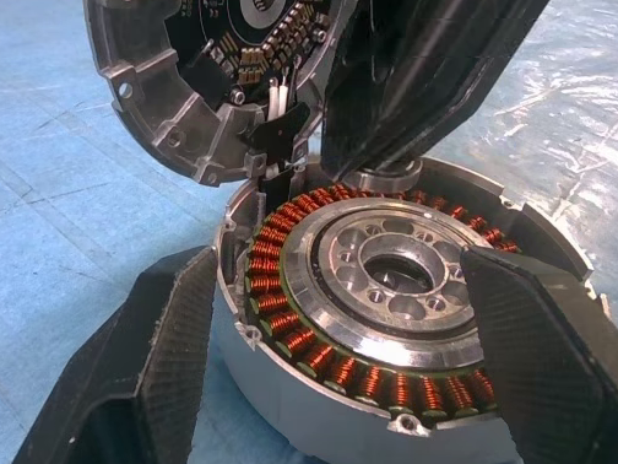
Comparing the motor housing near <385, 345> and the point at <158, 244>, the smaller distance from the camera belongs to the motor housing near <385, 345>.
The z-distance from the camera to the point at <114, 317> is 7.1 centimeters.
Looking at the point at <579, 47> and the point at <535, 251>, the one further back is the point at <579, 47>.
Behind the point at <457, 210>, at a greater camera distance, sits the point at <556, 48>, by 20.3 centimeters.
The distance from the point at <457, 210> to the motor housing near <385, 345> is 6.2 centimeters.
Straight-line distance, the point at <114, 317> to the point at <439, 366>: 6.7 centimeters.
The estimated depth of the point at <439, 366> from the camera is 10.2 centimeters.
